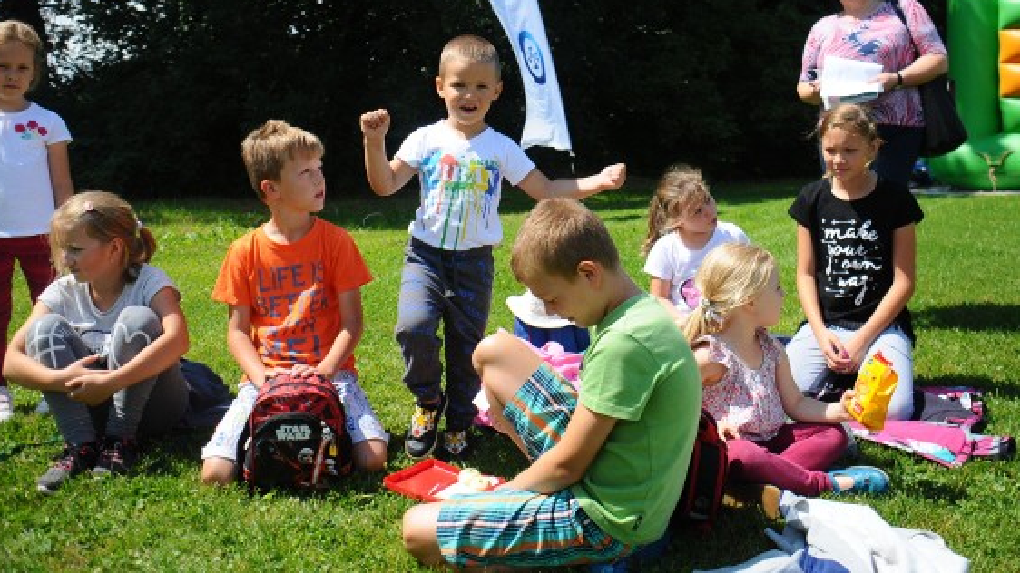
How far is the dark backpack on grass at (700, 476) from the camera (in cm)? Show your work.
Endpoints: (709, 414), (680, 525)
Physical span ≈ 35.2 cm
Apparent span = √((709 − 680)² + (525 − 414)²) = 115 px
Focal length ≈ 1000 px
Distance from the camera = focal length × physical span / apparent span = 1000 × 35.2 / 115 = 306.1 cm
